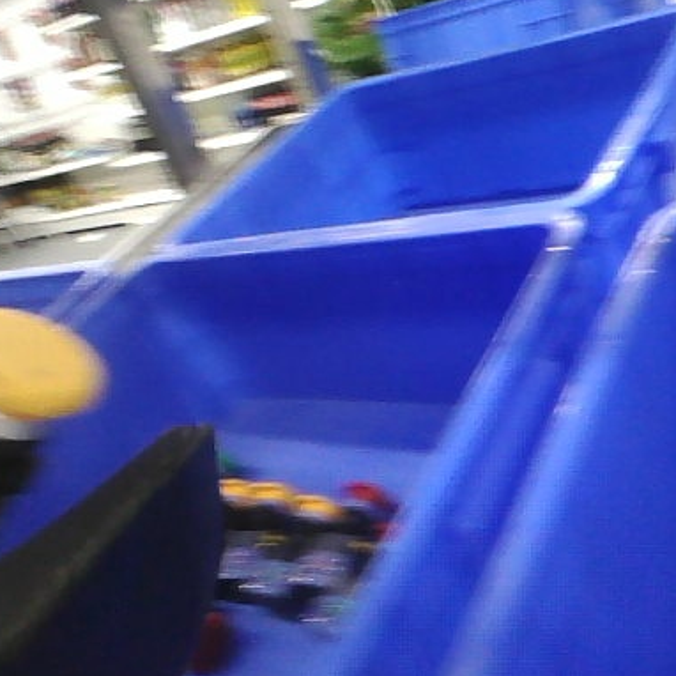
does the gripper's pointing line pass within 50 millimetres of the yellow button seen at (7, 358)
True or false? False
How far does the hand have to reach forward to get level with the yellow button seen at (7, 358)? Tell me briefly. About 98 millimetres, forward only.
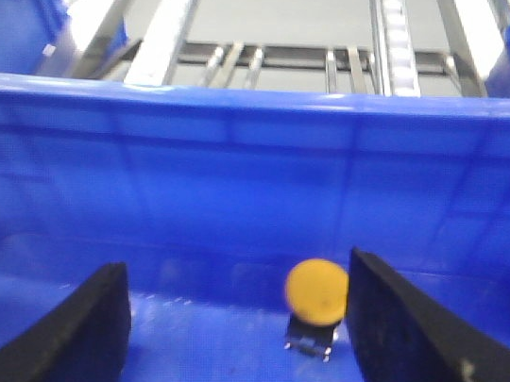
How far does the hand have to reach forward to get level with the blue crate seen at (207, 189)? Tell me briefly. About 184 millimetres, forward only.
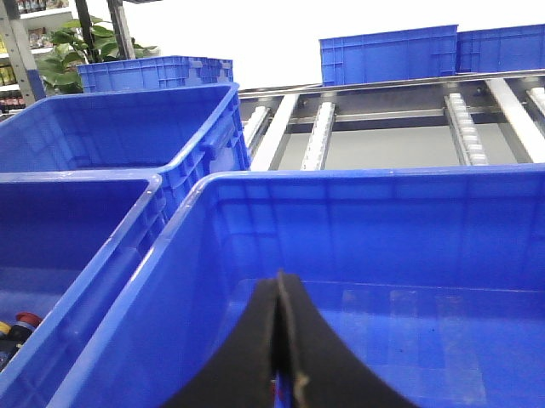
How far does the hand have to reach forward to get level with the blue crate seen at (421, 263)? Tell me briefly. About 326 millimetres, forward only.
